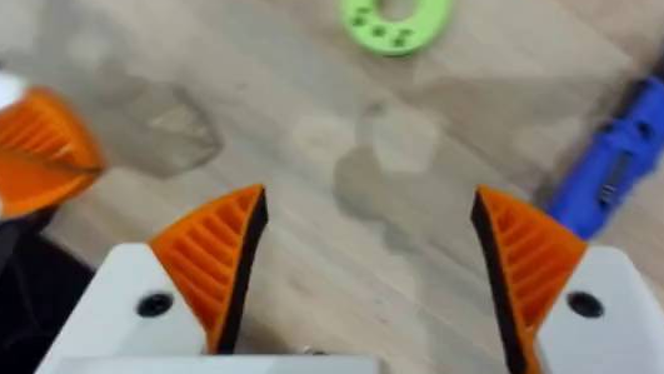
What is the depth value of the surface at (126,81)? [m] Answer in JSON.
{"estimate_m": 0.447}
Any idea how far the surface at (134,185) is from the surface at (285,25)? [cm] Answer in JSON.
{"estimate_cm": 21.8}
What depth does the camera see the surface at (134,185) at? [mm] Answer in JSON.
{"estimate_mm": 468}
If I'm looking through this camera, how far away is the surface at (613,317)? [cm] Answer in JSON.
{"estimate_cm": 11.2}
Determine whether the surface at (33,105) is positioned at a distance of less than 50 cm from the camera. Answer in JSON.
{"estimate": true}
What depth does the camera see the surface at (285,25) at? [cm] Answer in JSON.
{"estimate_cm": 41.2}
